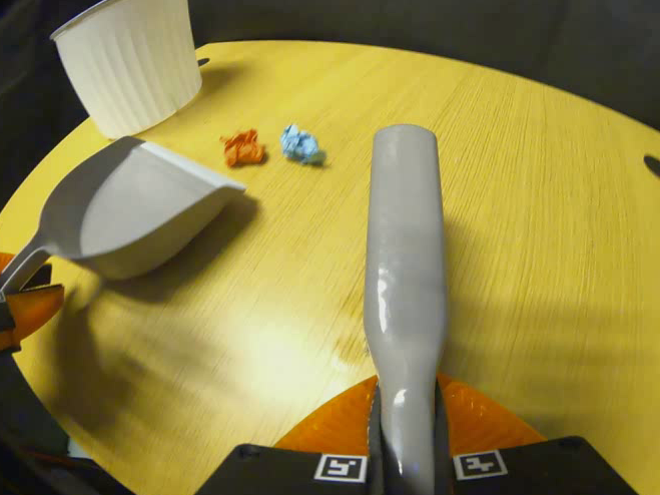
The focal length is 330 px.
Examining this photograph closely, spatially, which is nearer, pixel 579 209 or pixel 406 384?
pixel 406 384

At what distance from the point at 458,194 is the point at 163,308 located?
263mm

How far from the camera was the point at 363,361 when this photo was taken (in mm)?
187

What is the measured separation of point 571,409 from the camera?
0.450 ft

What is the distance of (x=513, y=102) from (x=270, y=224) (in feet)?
1.13

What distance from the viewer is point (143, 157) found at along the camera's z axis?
1.111 ft

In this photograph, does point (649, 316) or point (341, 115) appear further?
point (341, 115)

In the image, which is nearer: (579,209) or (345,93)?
(579,209)

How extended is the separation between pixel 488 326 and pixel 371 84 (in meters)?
0.36

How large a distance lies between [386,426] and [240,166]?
0.29 metres

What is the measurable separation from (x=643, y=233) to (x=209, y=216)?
38.9 centimetres

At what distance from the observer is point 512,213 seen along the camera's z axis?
230mm

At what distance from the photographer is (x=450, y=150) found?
28.2 centimetres

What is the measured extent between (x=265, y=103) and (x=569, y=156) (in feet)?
1.23

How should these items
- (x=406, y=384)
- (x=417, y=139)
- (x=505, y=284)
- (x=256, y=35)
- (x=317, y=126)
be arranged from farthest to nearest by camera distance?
(x=256, y=35) > (x=317, y=126) > (x=505, y=284) > (x=417, y=139) > (x=406, y=384)

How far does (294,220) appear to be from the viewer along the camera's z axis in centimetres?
25.8

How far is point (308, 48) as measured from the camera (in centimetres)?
48.7

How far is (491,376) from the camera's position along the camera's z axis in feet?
0.54

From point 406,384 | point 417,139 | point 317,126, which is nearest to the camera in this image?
point 406,384

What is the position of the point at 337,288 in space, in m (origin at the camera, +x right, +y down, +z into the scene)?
(0.004, 0.032, 0.219)

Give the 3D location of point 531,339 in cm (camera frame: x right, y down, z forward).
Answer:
(12.8, 7.1, 17.2)

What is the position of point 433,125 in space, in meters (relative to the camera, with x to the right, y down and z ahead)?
(0.105, -0.149, 0.308)

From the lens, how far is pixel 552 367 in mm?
157
